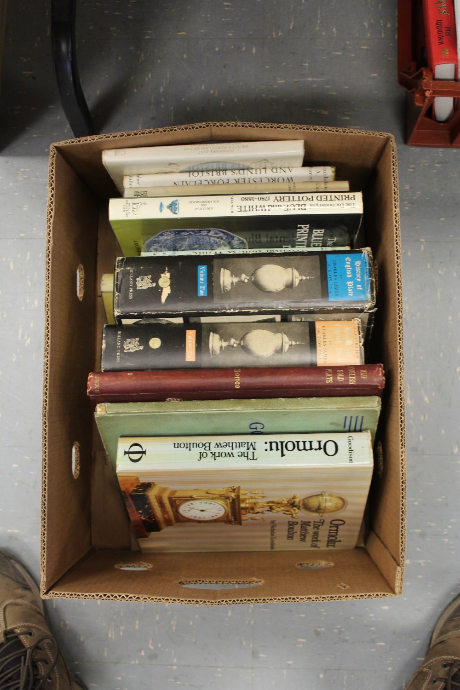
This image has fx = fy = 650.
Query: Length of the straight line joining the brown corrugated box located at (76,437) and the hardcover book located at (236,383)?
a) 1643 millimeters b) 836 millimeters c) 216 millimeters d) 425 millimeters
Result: c) 216 millimeters
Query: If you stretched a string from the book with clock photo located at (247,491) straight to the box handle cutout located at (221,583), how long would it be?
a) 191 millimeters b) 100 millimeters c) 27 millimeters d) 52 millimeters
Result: b) 100 millimeters
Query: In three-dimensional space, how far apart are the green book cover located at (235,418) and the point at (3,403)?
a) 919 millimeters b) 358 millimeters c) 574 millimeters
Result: b) 358 millimeters
